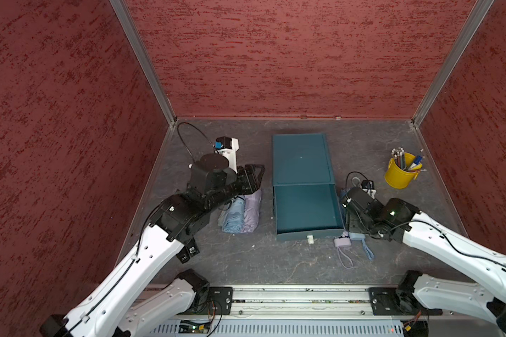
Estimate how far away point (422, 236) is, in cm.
49.7
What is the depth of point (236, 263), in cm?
82.7
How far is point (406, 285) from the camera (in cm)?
66.7
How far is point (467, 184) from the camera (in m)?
0.936
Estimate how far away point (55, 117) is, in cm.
63.0
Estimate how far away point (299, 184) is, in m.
0.759
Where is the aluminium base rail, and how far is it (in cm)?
(217, 304), 74.2 cm
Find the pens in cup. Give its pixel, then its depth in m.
(398, 153), 0.894 m
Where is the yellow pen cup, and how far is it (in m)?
(399, 178), 0.951 m
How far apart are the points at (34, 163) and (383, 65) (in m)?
1.135
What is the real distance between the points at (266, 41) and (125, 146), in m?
0.634
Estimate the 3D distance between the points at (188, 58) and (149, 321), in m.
0.862
